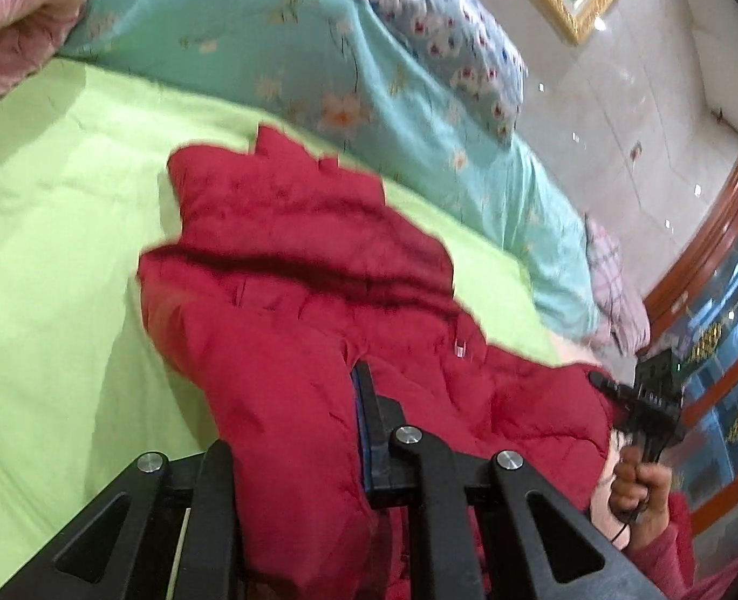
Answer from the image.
Estimate the camera's range to the point at (555, 187). A rough figure will do.

Around 40 inches.

quick check: the point at (288, 366) or the red quilted puffer jacket at (302, 277) closer to cam?

The point at (288, 366).

Of the two, the turquoise flowered duvet at (259, 24) and the patterned pillow at (453, 34), which is closest to the camera?

The turquoise flowered duvet.

What depth does the camera see the point at (393, 13) at? A rough figure will do.

Around 18 inches.

Tell me which of the point at (432, 8) and the point at (429, 109) sits nearer to the lens.

The point at (432, 8).

